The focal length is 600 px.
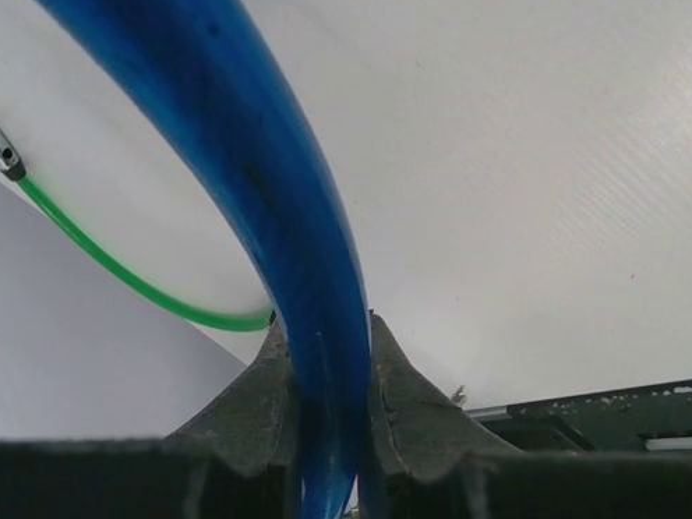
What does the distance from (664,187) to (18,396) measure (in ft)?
2.092

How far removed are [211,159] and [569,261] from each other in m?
0.279

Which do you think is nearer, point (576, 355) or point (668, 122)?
point (668, 122)

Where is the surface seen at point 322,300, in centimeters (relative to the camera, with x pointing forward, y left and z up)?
(7.9, 0.3, -0.5)

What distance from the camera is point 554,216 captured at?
29.0cm

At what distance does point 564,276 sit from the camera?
1.047 ft

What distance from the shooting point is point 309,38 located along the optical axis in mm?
278

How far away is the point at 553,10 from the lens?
0.703ft

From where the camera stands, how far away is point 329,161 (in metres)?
0.340

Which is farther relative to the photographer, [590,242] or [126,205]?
[126,205]

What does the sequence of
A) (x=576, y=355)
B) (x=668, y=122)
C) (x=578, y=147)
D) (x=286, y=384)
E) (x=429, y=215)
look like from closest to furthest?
1. (x=286, y=384)
2. (x=668, y=122)
3. (x=578, y=147)
4. (x=429, y=215)
5. (x=576, y=355)

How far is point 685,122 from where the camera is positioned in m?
0.222

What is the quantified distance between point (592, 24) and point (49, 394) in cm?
63.8

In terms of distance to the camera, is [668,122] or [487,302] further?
[487,302]

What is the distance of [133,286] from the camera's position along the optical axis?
0.646 meters

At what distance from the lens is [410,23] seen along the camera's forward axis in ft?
0.808

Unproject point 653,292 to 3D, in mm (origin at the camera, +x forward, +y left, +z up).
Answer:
(297, -152, -16)

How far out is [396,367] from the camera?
104mm

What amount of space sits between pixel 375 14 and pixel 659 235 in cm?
15.8

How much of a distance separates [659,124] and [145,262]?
49.5 cm

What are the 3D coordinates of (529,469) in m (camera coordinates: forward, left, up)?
(0.034, -0.010, -0.012)

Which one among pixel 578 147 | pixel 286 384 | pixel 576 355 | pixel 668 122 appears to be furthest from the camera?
pixel 576 355

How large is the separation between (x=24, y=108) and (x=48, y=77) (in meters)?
0.071
